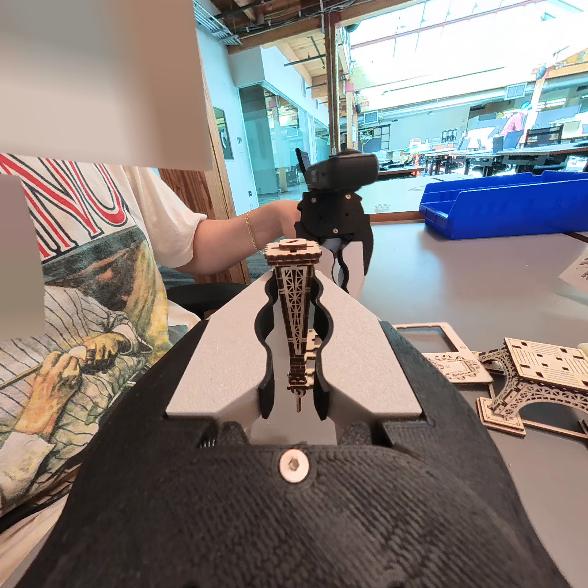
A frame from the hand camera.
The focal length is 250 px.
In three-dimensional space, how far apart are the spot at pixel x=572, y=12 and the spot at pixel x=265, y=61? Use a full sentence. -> The actual distance between the spot at pixel x=572, y=12 and the spot at pixel x=265, y=61 is close to 515.8 cm.
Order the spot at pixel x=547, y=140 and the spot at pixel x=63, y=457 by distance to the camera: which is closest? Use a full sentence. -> Of the spot at pixel x=547, y=140 and the spot at pixel x=63, y=457, nearest the camera position is the spot at pixel x=63, y=457.
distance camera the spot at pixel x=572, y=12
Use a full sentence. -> The image puts the spot at pixel x=572, y=12 at a depth of 407.9 cm.
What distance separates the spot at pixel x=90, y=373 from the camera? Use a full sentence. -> Relative to the camera, the spot at pixel x=90, y=373 sits at a depth of 24.1 cm.
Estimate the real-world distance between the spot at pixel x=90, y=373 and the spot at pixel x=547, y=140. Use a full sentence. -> Taking depth into account, the spot at pixel x=90, y=373 and the spot at pixel x=547, y=140 are 609.6 cm apart.
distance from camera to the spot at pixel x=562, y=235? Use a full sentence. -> The distance from the camera to the spot at pixel x=562, y=235 is 49.7 cm.
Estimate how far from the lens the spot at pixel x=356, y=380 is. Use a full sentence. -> The depth at the spot at pixel x=356, y=380 is 7.2 cm.
